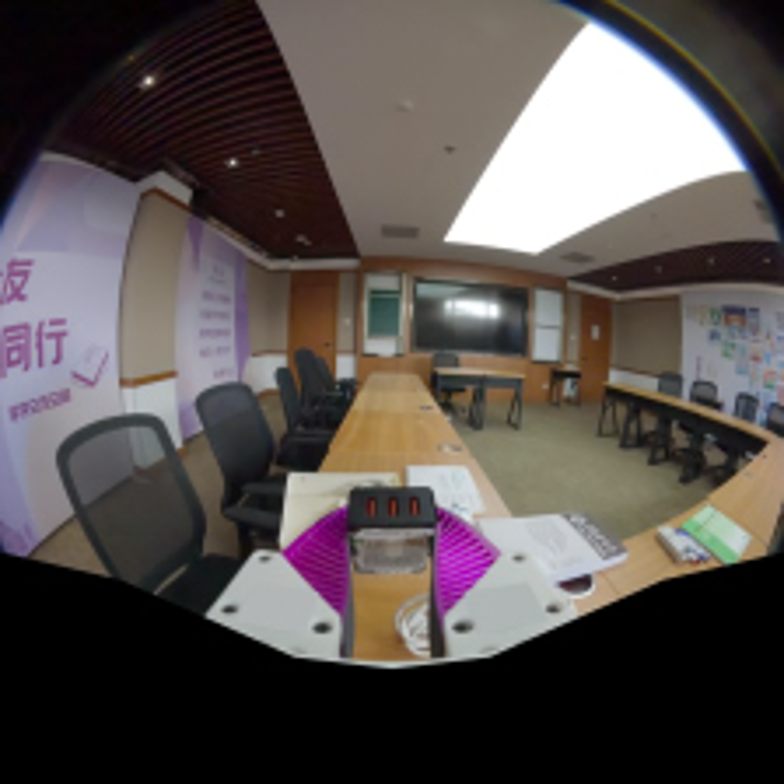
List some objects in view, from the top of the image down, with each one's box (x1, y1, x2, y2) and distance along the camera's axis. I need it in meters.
1. purple banner: [175, 217, 248, 438], 3.117 m
2. wooden door: [287, 273, 340, 378], 5.370 m
3. black flat screen: [413, 280, 528, 357], 5.417 m
4. wooden door: [578, 294, 612, 402], 5.634 m
5. black mesh office chair: [294, 346, 350, 427], 2.448 m
6. black mesh office chair: [430, 350, 466, 410], 4.769 m
7. black mesh office chair: [315, 354, 357, 406], 2.723 m
8. black mesh office chair: [276, 368, 332, 472], 1.696 m
9. black mesh office chair: [196, 382, 287, 556], 1.203 m
10. open book: [480, 514, 626, 581], 0.443 m
11. white cable: [396, 595, 430, 658], 0.306 m

